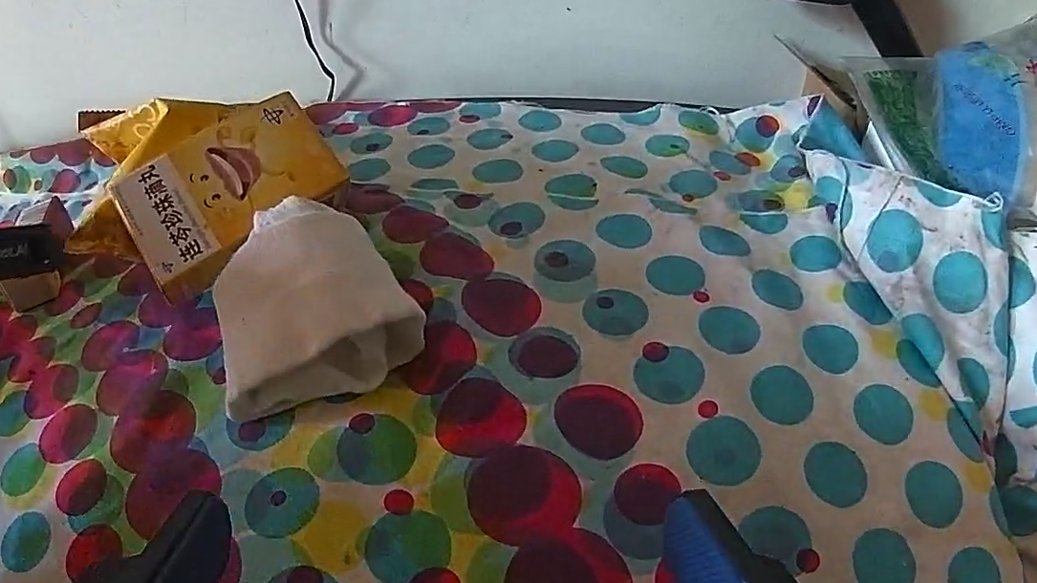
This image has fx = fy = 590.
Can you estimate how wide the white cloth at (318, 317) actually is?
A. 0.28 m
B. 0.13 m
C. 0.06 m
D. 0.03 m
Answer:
C. 0.06 m
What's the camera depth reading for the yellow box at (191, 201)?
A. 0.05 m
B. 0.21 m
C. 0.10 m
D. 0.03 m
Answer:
B. 0.21 m
